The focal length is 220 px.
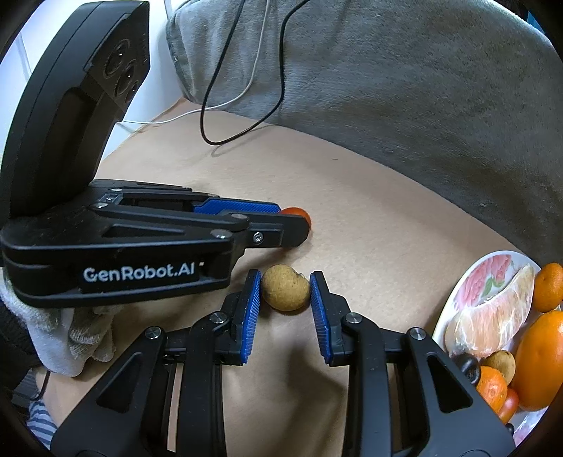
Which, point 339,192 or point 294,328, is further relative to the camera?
point 339,192

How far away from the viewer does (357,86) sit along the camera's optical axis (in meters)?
0.15

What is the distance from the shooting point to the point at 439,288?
0.11 m

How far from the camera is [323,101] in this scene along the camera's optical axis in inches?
7.21

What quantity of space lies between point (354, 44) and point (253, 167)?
0.14 metres

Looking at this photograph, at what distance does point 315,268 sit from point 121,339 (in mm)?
148

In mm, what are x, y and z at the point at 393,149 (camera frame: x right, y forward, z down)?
(101, 170, -66)

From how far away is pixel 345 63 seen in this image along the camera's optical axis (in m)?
0.14

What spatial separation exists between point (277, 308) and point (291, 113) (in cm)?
20.1

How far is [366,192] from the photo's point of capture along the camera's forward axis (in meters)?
0.17

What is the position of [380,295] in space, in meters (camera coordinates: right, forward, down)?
(0.061, 0.119, 0.045)

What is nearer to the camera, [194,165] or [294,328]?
[294,328]

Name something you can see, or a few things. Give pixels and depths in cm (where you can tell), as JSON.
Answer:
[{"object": "flowered plate", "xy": [454, 292], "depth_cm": 8.4}, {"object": "tomato", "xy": [299, 213]}, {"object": "peeled pomelo segment", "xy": [493, 316]}, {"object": "mandarin", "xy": [549, 287]}, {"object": "small round yellow-brown fruit", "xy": [286, 293], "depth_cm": 10.8}]

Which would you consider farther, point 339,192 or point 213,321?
point 339,192

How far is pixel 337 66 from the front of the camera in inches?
5.78

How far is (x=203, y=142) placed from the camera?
23.8 centimetres

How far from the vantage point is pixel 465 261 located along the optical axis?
0.12 metres

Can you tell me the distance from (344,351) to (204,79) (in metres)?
0.36
